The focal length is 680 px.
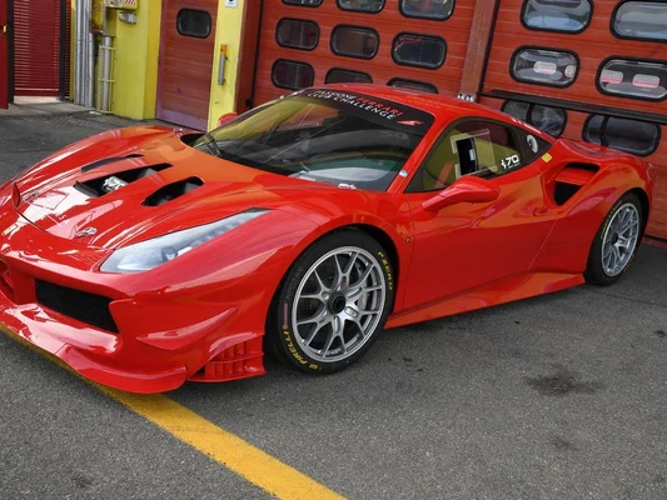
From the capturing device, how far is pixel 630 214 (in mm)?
4362

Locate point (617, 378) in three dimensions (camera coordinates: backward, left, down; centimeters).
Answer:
(-310, -128, 58)

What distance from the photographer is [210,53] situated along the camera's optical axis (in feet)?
26.7

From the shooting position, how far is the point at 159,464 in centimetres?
208

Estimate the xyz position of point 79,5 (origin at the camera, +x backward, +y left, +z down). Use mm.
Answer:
(-8756, 3289, -3167)

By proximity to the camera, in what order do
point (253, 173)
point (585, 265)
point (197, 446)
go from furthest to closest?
point (585, 265)
point (253, 173)
point (197, 446)

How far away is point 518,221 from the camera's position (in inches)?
137

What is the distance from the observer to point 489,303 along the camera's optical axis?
3.52 m

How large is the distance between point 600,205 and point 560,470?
2118mm

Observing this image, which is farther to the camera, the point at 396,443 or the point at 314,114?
the point at 314,114

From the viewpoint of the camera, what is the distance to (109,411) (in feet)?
7.58

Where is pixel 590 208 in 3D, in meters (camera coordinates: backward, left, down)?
(-3.95, -1.48, -0.24)

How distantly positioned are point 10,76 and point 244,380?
7039 millimetres

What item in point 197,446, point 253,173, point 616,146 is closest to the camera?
point 197,446

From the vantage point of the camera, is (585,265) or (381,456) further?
(585,265)

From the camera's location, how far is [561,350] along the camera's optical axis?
3.34m

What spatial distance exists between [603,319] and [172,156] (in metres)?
2.49

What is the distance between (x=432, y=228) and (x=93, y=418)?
159 cm

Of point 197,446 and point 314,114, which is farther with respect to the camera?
point 314,114

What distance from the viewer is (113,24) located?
866 centimetres

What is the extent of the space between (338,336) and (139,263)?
90 centimetres

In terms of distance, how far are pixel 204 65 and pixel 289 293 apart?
6.34 meters

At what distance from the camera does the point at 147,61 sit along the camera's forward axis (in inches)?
336
